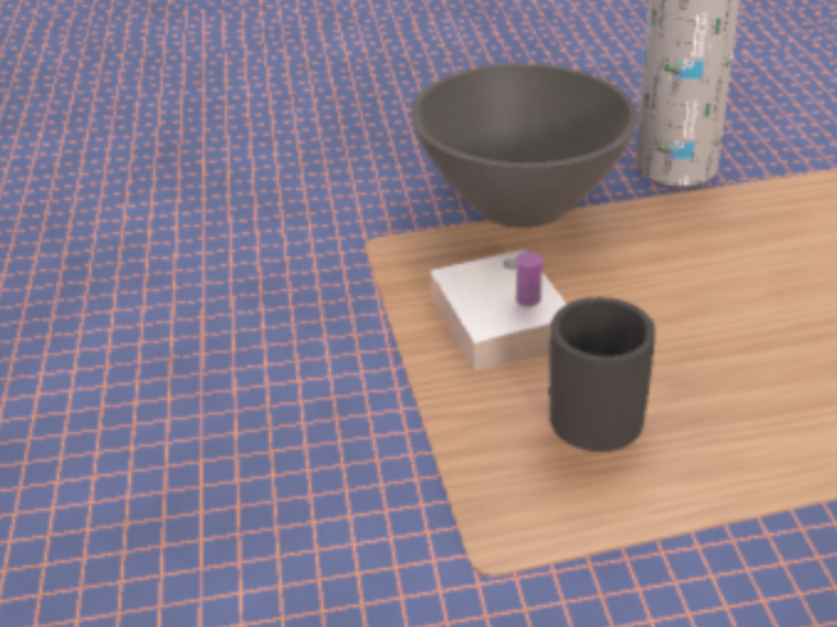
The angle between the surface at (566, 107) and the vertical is 28°.
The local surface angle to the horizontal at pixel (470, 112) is 61°.
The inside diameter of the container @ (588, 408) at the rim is 4 cm.
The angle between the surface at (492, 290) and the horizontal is 0°.
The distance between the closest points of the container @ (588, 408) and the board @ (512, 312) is 3 cm.
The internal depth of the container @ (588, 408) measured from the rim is 5 cm.
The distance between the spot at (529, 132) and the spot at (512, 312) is 18 cm.
